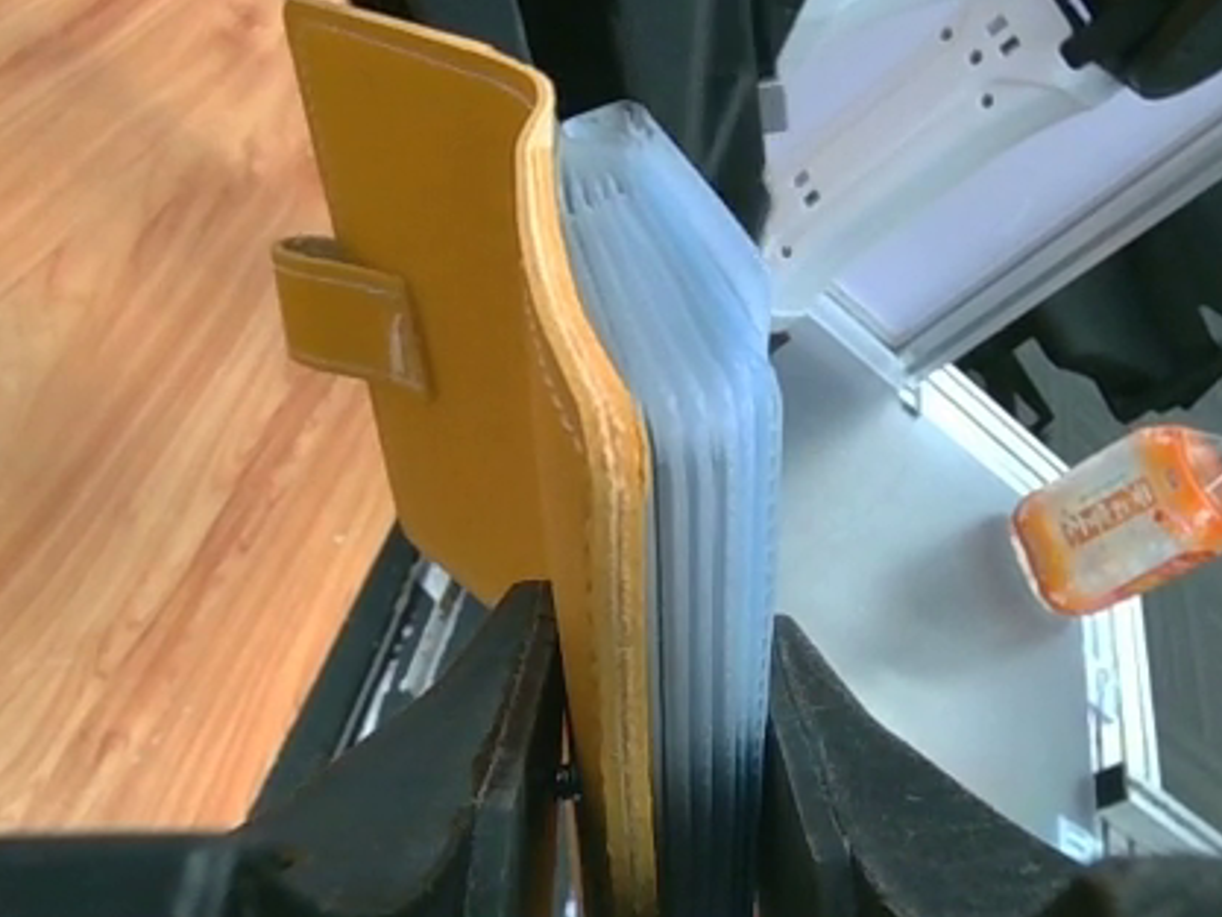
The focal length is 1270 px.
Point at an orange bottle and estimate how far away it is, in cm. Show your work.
Position in the image: (1141, 511)
Endpoints: (1123, 440), (1188, 571)
Apparent size = sqrt((1188 - 1123)**2 + (571 - 440)**2) = 146 px
Real size ~ 10.3 cm
Distance from the camera = focal length * real size / apparent size = 1270 * 10.3 / 146 = 89.6 cm
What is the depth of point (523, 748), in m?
0.10
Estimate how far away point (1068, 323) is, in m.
2.38
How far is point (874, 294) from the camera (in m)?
0.98
